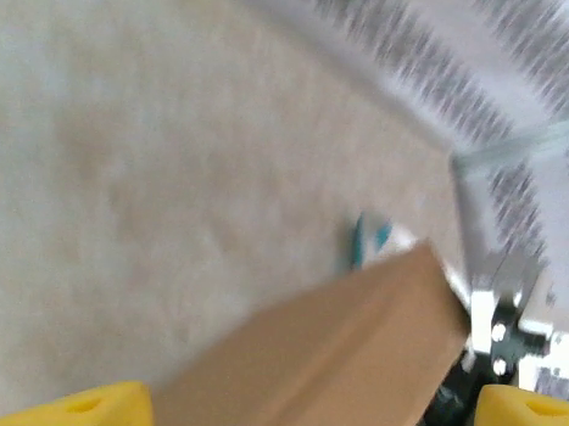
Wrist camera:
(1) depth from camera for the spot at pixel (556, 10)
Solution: Looking through the camera, the spot at pixel (556, 10) is about 0.542 m away.
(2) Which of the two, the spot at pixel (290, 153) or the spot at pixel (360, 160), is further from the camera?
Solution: From the camera's viewpoint, the farther of the spot at pixel (290, 153) and the spot at pixel (360, 160) is the spot at pixel (360, 160).
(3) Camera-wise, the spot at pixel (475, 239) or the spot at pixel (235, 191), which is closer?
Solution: In this photo, of the spot at pixel (475, 239) and the spot at pixel (235, 191), the one closer to the camera is the spot at pixel (235, 191).
